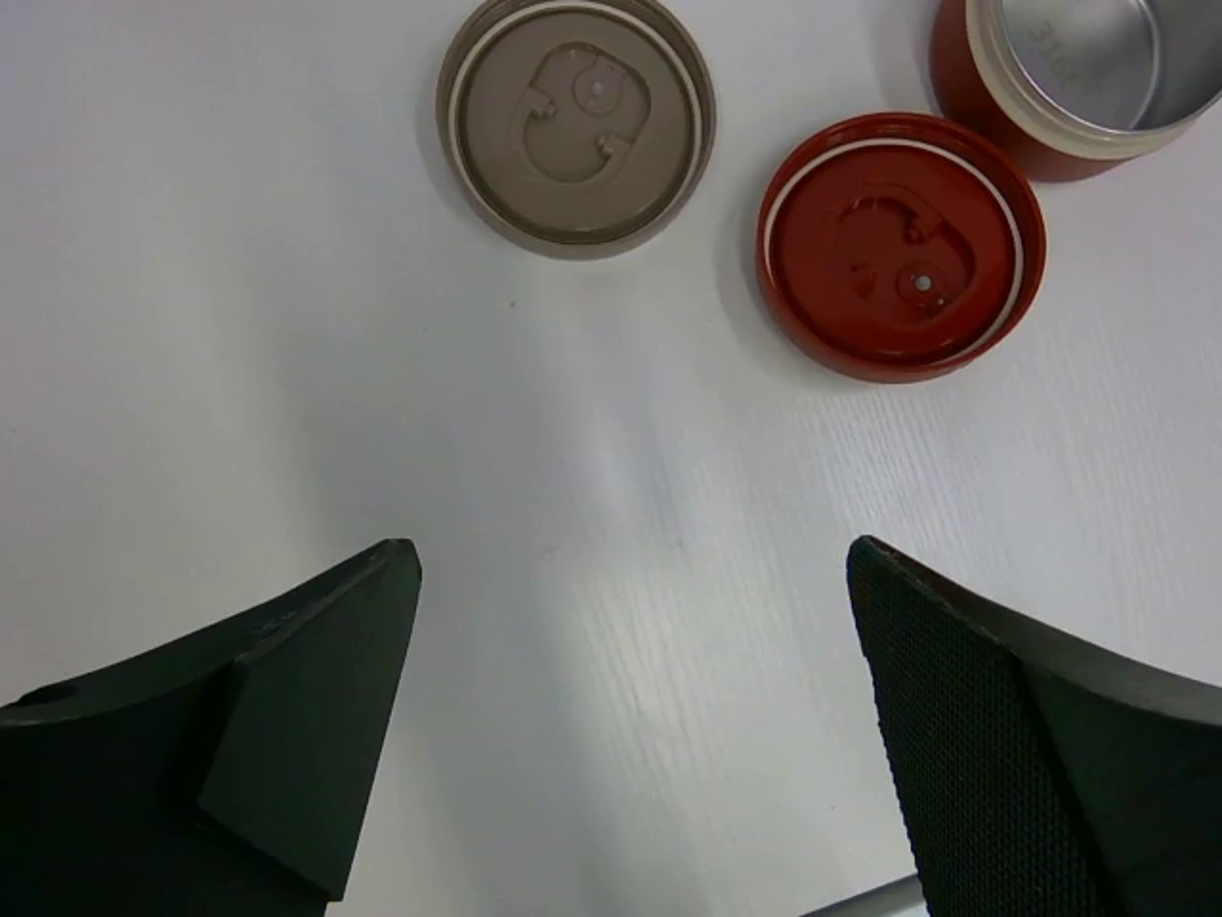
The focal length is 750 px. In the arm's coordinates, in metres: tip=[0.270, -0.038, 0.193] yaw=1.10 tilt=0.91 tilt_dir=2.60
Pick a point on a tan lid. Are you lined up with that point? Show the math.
Tan lid: pixel (575, 121)
Where the gripper would land if it went straight down: (594, 520)
Offset right in the picture ≈ -0.008 m
Offset up in the picture ≈ 0.171 m
Picture right, in the arm's axes = (cos(yaw), sin(yaw)) = (cos(1.10), sin(1.10)) = (0.454, 0.891)
Picture up, in the arm's axes = (-sin(yaw), cos(yaw)) = (-0.891, 0.454)
Move = offset right * picture right + offset up * picture up = -0.008 * (0.454, 0.891) + 0.171 * (-0.891, 0.454) = (-0.156, 0.071) m
New position = tip + move = (0.270, -0.038) + (-0.156, 0.071) = (0.114, 0.033) m
Length of the move = sqrt((-0.156)^2 + 0.071^2) = 0.171 m
Lined up (within 0.02 m)? 0.171 >= 0.02, so no
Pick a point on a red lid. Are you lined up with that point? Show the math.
Red lid: pixel (902, 245)
Where the gripper would land if it went straight down: (594, 520)
Offset right in the picture ≈ 0.132 m
Offset up in the picture ≈ 0.118 m
Picture right, in the arm's axes = (cos(yaw), sin(yaw)) = (cos(1.10), sin(1.10)) = (0.454, 0.891)
Picture up, in the arm's axes = (-sin(yaw), cos(yaw)) = (-0.891, 0.454)
Move = offset right * picture right + offset up * picture up = 0.132 * (0.454, 0.891) + 0.118 * (-0.891, 0.454) = (-0.045, 0.171) m
New position = tip + move = (0.270, -0.038) + (-0.045, 0.171) = (0.225, 0.133) m
Length of the move = sqrt((-0.045)^2 + 0.171^2) = 0.177 m
Lined up (within 0.02 m)? 0.177 >= 0.02, so no
